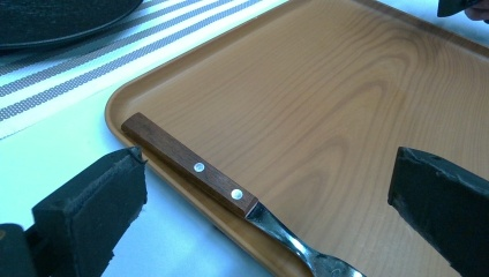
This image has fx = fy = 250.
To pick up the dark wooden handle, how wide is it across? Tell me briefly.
Maybe 0.5 inches.
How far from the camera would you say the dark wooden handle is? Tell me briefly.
6.2 inches or so.
